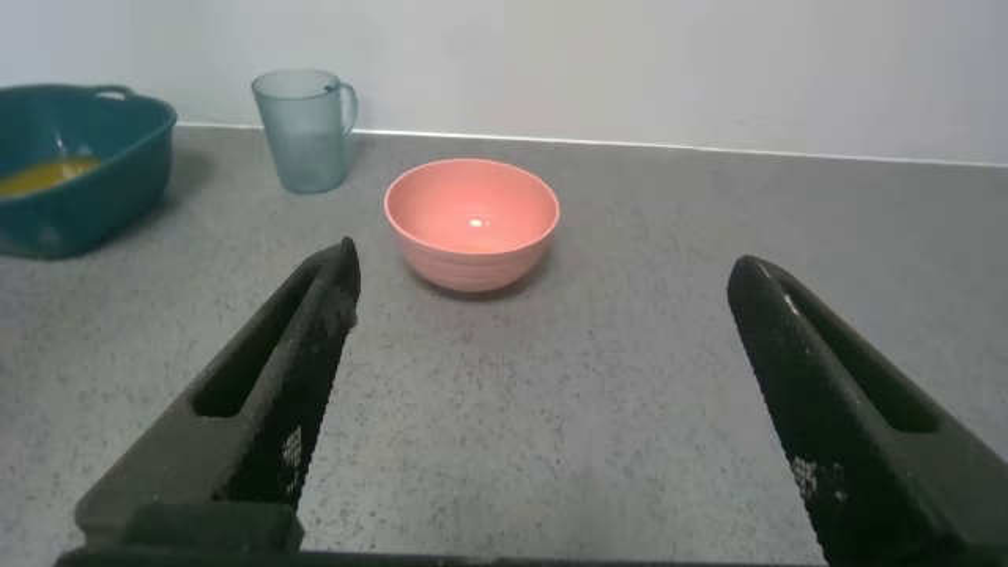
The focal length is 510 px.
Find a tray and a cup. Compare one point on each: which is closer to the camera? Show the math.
Tray: pixel (128, 174), depth: about 45.3 cm
Cup: pixel (307, 129), depth: about 51.0 cm
Comparison: 45.3 < 51.0
Closer to the camera: tray
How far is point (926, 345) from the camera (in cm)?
44.6
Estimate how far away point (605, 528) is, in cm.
30.5
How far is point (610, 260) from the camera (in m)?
0.51
